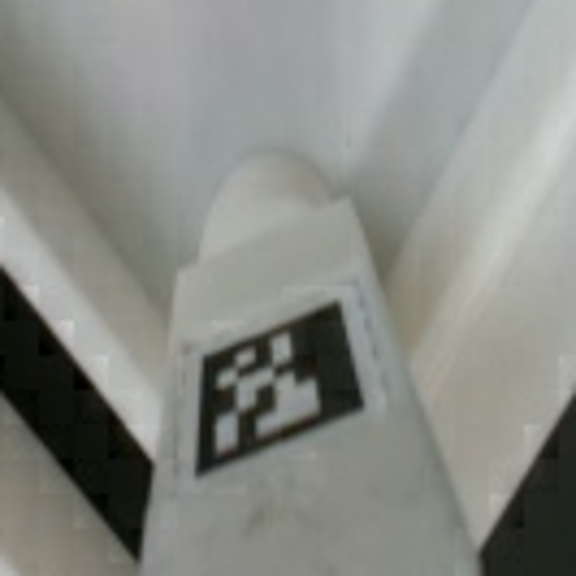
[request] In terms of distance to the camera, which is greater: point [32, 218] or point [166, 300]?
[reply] Point [166, 300].
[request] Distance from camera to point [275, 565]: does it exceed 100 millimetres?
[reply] No.
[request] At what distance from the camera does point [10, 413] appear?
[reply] 151 millimetres.
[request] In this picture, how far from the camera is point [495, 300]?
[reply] 132 millimetres.
